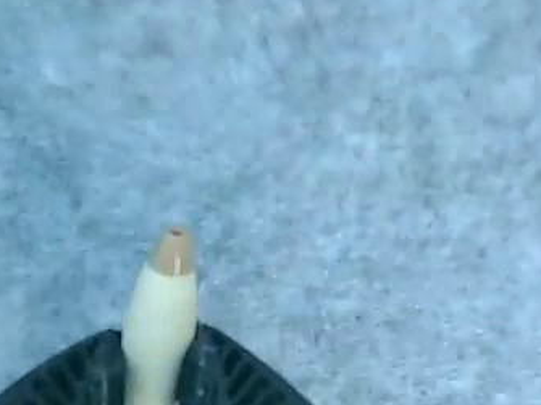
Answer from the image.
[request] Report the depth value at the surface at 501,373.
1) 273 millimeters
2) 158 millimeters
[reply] 2
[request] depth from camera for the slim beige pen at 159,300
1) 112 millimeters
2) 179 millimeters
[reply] 1
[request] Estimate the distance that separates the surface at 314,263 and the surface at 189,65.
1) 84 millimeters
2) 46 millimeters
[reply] 2
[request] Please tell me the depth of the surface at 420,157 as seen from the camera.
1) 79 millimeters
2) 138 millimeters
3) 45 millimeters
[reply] 2
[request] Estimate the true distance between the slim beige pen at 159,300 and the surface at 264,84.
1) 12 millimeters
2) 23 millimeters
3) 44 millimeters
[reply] 3
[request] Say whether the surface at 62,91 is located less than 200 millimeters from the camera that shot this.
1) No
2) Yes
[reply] 2
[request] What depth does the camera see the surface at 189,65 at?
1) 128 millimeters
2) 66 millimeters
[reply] 1
